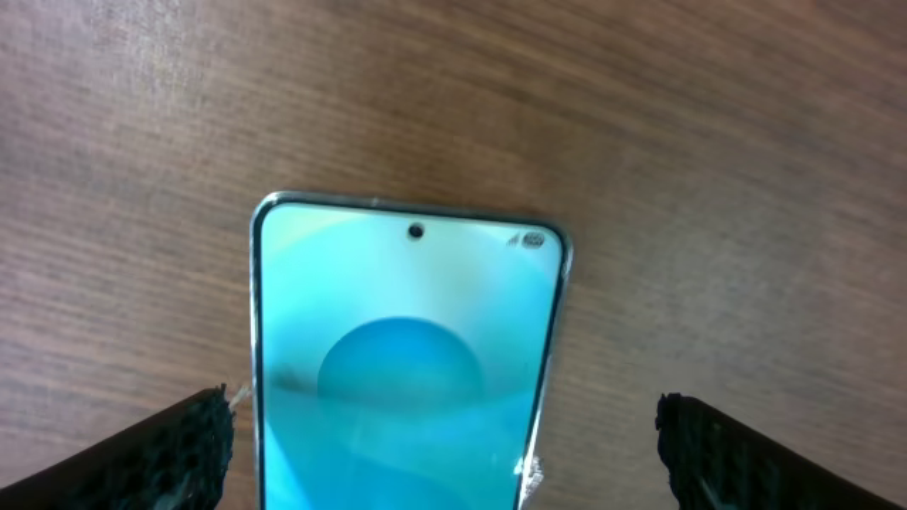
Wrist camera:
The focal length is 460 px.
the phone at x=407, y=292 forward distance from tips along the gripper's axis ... 0.02 m
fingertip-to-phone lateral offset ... 0.01 m left
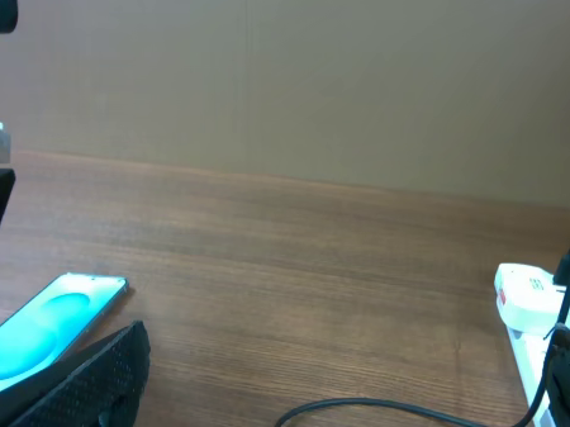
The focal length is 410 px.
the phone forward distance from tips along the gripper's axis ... 0.18 m
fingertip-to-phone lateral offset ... 0.24 m left
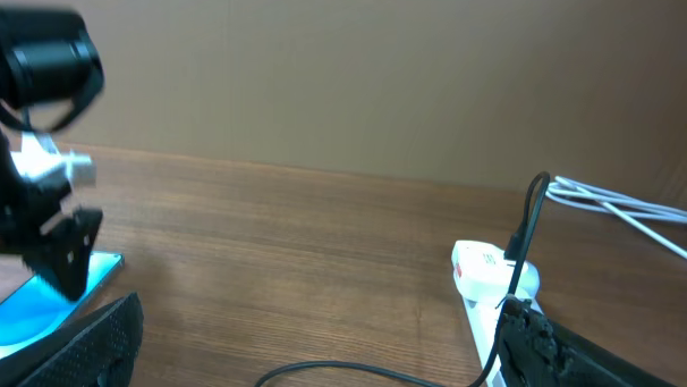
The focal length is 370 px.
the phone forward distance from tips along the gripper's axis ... 0.16 m
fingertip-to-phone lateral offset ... 0.25 m left
